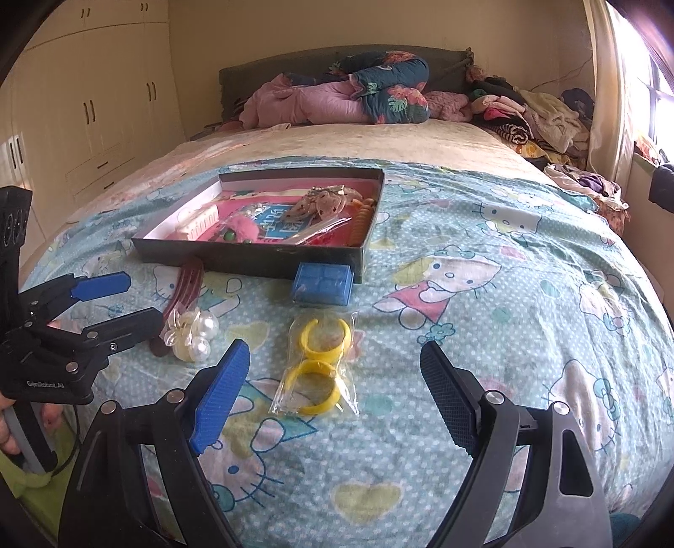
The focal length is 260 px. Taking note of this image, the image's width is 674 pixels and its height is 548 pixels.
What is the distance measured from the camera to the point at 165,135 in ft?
6.651

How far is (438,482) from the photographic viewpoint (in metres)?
0.100

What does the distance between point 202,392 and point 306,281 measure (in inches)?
5.02

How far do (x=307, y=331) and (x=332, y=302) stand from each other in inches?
1.11

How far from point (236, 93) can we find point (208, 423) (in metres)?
2.508

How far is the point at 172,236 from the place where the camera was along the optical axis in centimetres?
32.3

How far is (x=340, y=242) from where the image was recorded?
26.6 cm

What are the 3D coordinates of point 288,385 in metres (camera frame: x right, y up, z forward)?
(-0.030, -0.070, 0.156)

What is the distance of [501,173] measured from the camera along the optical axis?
47.7cm

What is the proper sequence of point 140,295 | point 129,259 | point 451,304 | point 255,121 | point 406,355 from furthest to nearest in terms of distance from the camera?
point 255,121, point 129,259, point 140,295, point 451,304, point 406,355

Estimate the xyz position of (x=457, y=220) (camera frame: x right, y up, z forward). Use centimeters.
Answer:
(15.7, 7.1, 29.8)

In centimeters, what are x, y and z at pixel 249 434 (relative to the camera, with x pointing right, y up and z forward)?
(-5.2, -9.7, 13.1)

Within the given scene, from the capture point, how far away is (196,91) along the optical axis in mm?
1920

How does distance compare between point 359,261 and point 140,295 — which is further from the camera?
point 140,295

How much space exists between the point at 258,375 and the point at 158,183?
2.581 feet

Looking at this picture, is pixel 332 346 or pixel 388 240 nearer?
pixel 332 346

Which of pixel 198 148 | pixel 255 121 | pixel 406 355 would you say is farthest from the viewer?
pixel 255 121

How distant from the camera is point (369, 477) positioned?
0.109 meters

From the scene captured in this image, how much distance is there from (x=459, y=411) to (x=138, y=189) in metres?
0.964

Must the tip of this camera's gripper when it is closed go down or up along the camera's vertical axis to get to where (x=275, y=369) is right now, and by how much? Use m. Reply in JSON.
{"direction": "down", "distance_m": 0.028}

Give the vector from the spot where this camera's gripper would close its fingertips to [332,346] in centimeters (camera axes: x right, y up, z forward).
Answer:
(-0.2, -1.1, 4.3)

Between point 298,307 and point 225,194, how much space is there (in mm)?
332

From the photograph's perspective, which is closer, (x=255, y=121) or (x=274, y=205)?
(x=274, y=205)

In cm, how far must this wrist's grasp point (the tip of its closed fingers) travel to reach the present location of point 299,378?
5.0

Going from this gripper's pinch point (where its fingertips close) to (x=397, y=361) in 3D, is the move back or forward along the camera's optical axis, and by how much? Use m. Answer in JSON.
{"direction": "forward", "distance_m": 0.034}

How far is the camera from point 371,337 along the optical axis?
181 mm

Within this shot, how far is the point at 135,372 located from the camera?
161mm
